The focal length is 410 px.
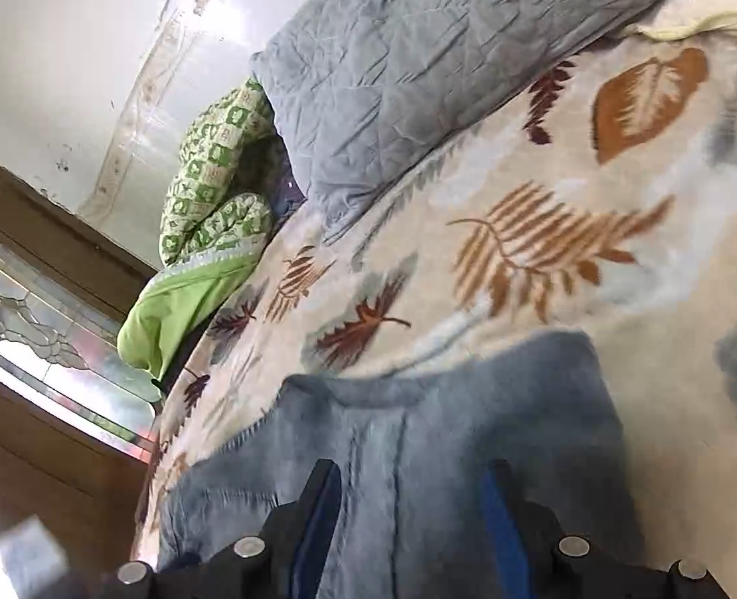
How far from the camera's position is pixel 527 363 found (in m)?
0.159

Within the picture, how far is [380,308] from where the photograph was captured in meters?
0.350

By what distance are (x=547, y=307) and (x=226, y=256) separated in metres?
0.595

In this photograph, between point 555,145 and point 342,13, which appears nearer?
point 555,145

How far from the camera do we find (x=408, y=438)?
186 mm

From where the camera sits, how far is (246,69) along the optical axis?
2.782ft

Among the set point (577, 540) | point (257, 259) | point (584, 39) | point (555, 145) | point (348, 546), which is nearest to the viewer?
point (577, 540)

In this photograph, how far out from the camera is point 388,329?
1.047 feet

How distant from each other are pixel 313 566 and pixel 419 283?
0.874ft

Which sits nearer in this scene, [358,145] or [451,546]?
[451,546]

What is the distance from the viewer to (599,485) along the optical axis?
0.363ft

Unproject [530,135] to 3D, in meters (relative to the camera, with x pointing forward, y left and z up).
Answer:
(0.330, -0.141, 0.154)

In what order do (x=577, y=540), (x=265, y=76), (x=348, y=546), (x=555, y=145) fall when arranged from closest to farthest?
(x=577, y=540) → (x=348, y=546) → (x=555, y=145) → (x=265, y=76)

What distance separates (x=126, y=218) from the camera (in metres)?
1.235

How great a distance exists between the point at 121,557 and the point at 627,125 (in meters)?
1.294

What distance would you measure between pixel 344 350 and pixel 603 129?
0.287 meters

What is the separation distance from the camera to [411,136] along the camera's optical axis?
1.472ft

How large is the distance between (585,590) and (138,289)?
55.87 inches

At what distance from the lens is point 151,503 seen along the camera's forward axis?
56.8 cm

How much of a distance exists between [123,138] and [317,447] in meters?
1.190

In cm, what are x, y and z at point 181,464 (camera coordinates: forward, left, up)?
(52.6, 28.5, -23.3)

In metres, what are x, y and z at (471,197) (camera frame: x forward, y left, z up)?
(0.345, -0.088, 0.092)

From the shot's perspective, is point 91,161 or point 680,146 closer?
point 680,146
